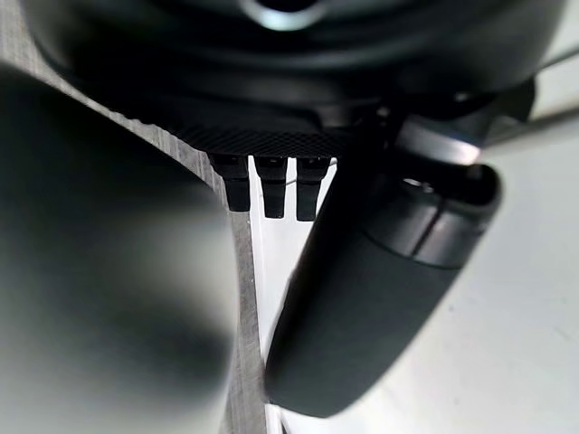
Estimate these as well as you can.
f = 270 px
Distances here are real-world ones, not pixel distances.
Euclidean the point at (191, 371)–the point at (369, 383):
5.0 cm
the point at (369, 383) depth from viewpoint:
6.8 cm
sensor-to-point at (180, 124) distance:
6.5 cm
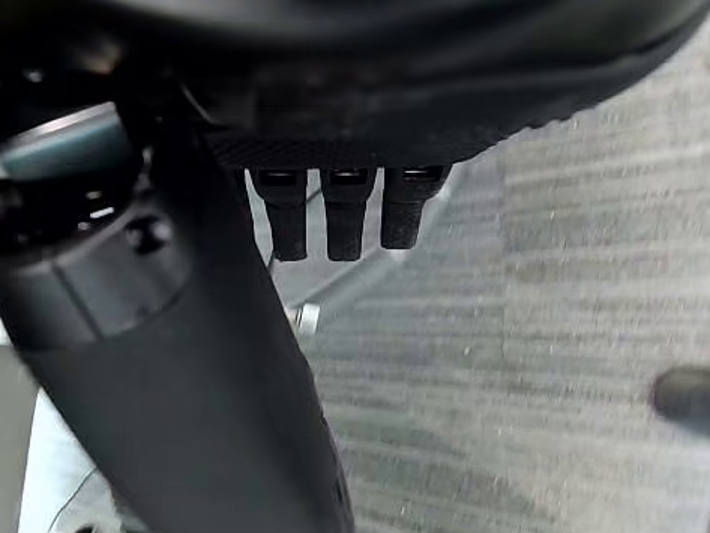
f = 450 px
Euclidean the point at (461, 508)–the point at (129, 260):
67.5 cm
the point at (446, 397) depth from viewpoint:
64.7 cm
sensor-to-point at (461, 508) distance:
61.1 cm
